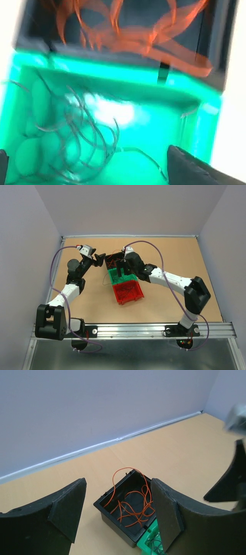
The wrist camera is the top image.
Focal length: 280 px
Operator: How far back is the spot at [110, 166] relative to the spot at [99, 77], as seen by the camera? In millimetres, please.
Robot: 54 mm
Operator: Check whether the spot at [18, 138] lies at a greater depth than the spot at [8, 7].
Robot: no
Operator: Can you tell how far the spot at [103, 161] is from the camera? In millimetres, please.
Robot: 277 mm
Operator: What's the camera's distance to the spot at [244, 59]? In millimetres, please.
Robot: 288 mm
Operator: Can you tell how far the spot at [94, 110] is from the camera? In millimetres, please.
Robot: 287 mm
Operator: Q: distance between the spot at [99, 77] and the spot at [94, 110]? In millimetres, please.
Robot: 71 mm
Operator: Please determine how far apart the spot at [18, 138] and the spot at [103, 161] are. In millimetres, please.
Robot: 87 mm
